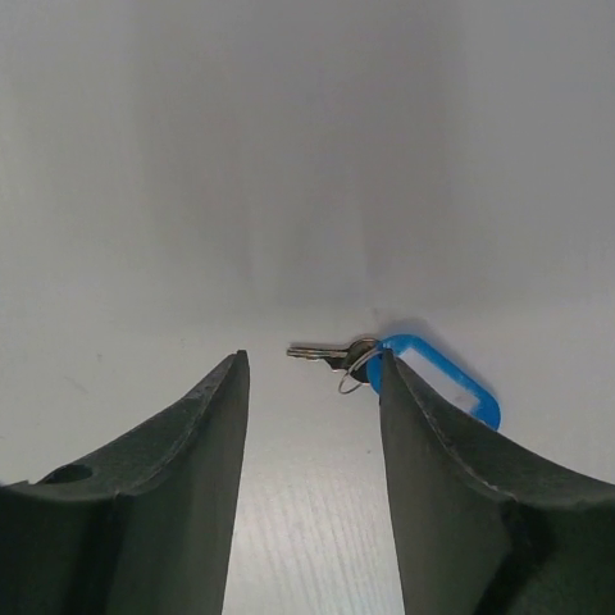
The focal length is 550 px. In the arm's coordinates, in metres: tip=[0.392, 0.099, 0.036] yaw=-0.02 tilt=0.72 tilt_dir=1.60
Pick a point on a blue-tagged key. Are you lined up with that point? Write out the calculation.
Blue-tagged key: at (352, 359)
Spot straight below the gripper: (317, 345)
Offset right in the image ≈ 0.011 m
Offset up in the image ≈ -0.004 m
Image right, in the arm's axes = (cos(yaw), sin(yaw)) = (cos(-0.02), sin(-0.02)) = (1.000, -0.020)
Image up, in the arm's axes = (-sin(yaw), cos(yaw)) = (0.020, 1.000)
Move = offset right × image right + offset up × image up = 0.011 × (1.000, -0.020) + (-0.004) × (0.020, 1.000) = (0.011, -0.004) m
Goal = tip + move = (0.392, 0.099) + (0.011, -0.004) = (0.403, 0.095) m
Length of the move = √(0.011² + (-0.004)²) = 0.012 m
Lined up (within 0.02 m)? 0.012 < 0.02, so yes
